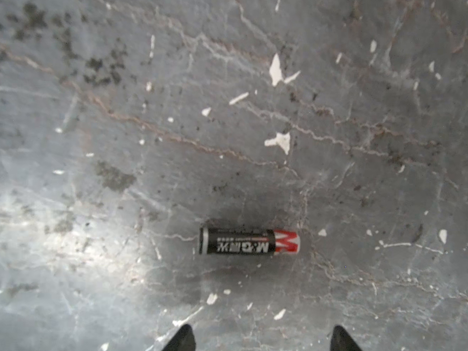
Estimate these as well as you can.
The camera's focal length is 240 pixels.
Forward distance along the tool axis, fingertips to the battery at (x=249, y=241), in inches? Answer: 0.9 in.
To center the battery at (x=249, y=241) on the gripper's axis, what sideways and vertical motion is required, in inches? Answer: Left by 0.2 in, then up by 1.0 in.
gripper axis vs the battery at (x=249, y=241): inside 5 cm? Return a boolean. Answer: True
